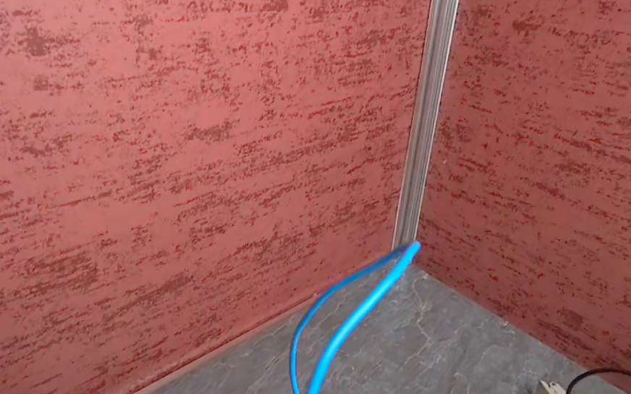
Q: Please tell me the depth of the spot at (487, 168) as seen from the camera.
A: 87.6 cm.
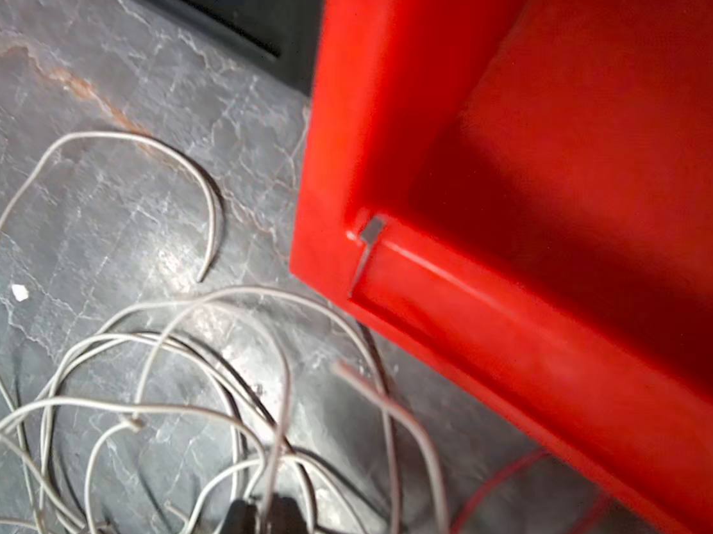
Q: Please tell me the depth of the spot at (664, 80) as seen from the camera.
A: 11.2 cm.
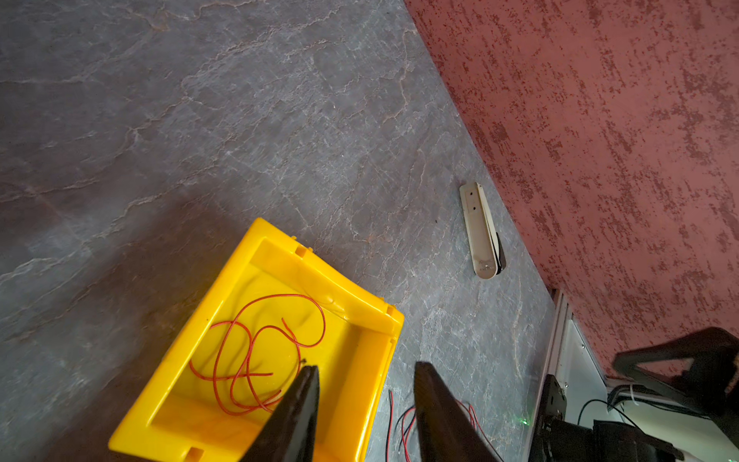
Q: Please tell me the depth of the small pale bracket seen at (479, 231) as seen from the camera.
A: 44.1 cm.
